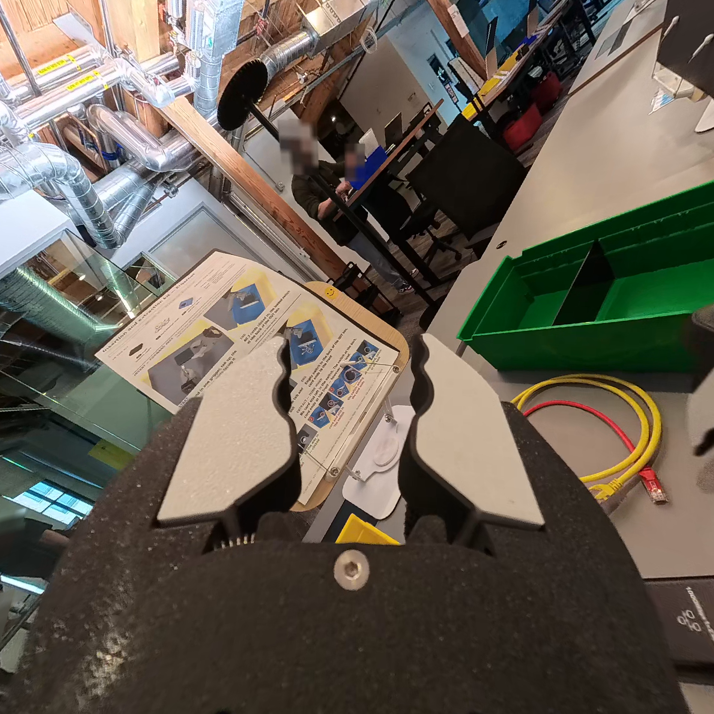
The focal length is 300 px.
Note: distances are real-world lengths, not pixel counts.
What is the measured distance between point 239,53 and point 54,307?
3883mm

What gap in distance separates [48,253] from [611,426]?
431.4 cm

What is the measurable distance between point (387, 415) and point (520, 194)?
997 millimetres

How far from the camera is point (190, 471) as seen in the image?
6.8 centimetres

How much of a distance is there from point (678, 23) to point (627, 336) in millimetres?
797

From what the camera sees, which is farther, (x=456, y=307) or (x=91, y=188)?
(x=91, y=188)

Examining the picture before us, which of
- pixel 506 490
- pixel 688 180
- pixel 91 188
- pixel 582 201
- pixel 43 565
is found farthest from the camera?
pixel 43 565

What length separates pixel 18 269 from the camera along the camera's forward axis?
2777 mm

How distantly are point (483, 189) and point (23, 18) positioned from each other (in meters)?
3.341

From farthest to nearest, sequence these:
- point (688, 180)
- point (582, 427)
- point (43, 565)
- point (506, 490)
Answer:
point (43, 565)
point (688, 180)
point (582, 427)
point (506, 490)

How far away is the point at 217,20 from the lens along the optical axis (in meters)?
2.201

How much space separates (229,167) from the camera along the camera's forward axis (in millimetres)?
2744

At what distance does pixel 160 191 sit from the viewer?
355.6 centimetres

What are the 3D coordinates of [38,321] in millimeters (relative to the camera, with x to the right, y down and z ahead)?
(-3785, -428, 3591)

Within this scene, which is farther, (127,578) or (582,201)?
(582,201)

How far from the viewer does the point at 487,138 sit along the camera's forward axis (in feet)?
4.757

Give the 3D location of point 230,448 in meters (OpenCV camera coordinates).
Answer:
(-0.031, 0.022, 0.074)

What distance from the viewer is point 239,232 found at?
4.043 metres

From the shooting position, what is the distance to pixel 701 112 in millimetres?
657

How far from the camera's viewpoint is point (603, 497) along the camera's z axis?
0.954ft

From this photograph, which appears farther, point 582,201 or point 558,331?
point 582,201

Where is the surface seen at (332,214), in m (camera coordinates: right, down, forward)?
(-0.221, -1.294, 2.747)

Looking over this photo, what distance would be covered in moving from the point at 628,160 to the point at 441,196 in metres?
0.762
